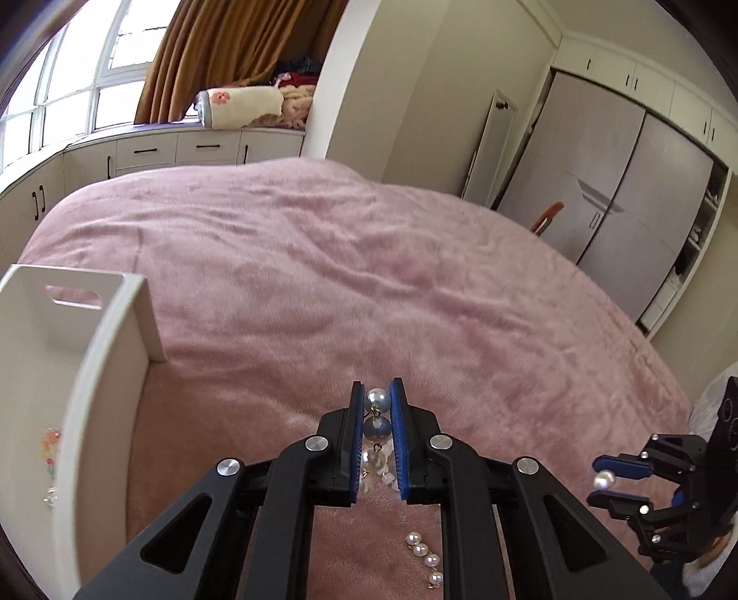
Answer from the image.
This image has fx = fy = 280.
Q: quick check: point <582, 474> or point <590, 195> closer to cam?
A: Point <582, 474>
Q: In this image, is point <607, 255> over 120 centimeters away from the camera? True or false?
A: True
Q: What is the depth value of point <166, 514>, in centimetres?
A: 4.4 centimeters
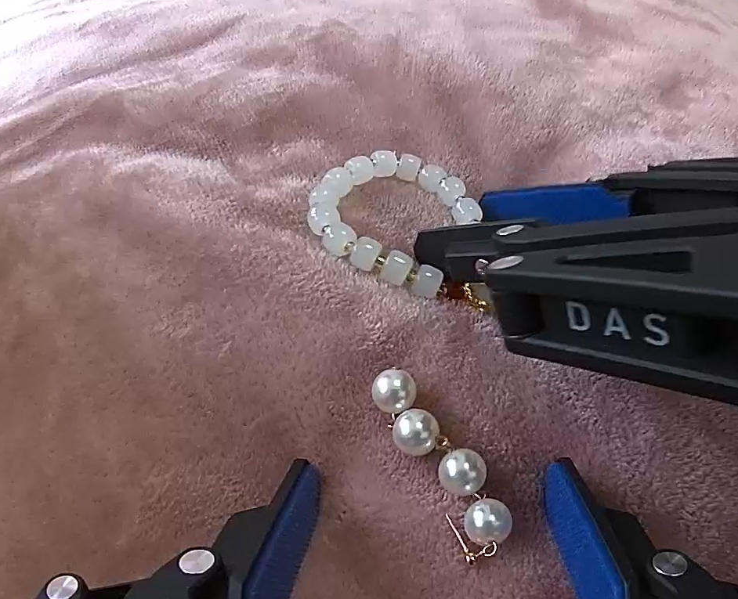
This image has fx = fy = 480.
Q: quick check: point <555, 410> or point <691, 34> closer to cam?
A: Point <555, 410>
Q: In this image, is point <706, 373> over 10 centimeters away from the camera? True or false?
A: False
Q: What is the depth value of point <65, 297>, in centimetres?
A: 13.3 centimeters
